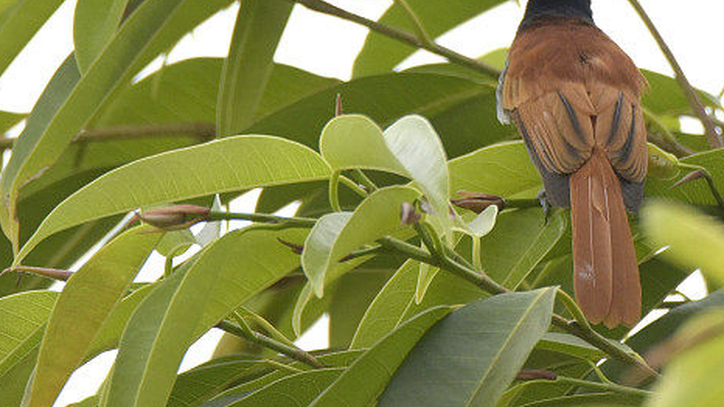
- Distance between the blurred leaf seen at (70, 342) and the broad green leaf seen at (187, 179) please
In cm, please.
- around 10.1 centimetres
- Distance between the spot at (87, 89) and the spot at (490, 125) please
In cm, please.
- around 30.0 centimetres
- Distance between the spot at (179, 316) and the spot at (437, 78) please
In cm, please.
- around 39.7 centimetres
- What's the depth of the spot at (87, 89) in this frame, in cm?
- around 117.5 centimetres
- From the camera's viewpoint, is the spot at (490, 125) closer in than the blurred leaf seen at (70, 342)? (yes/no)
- no
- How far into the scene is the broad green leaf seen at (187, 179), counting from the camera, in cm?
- around 98.1 centimetres
